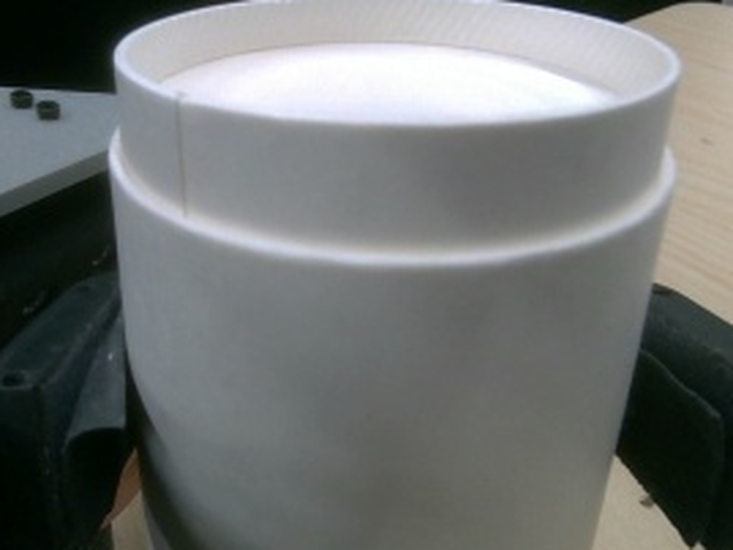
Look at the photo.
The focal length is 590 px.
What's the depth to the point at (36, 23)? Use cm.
Approximately 55.3 centimetres.

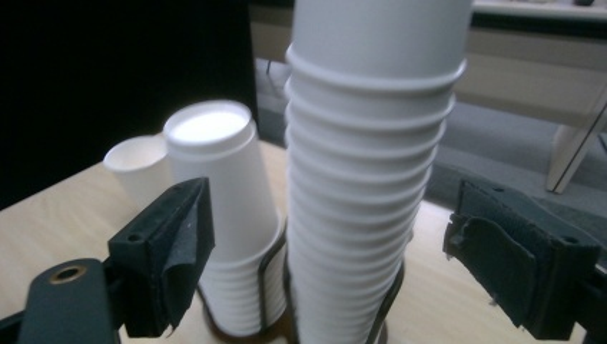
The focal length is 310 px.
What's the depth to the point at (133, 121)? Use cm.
Approximately 106.2 centimetres.

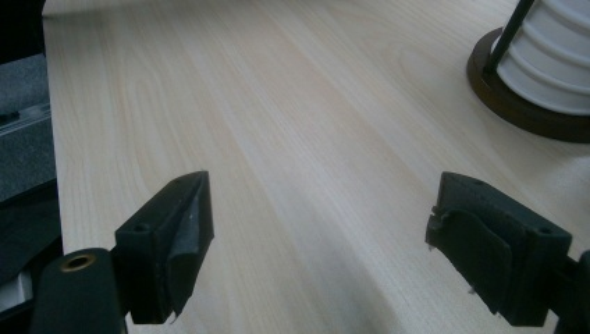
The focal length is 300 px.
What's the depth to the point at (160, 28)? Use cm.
Approximately 27.5 centimetres.

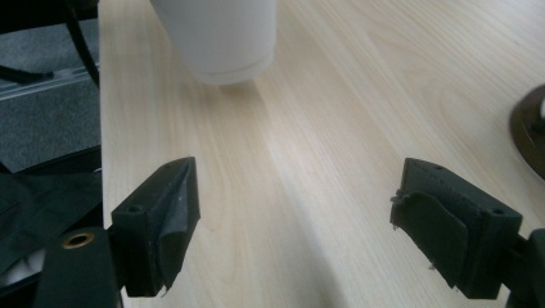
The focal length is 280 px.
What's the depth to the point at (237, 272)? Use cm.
Approximately 14.9 centimetres.

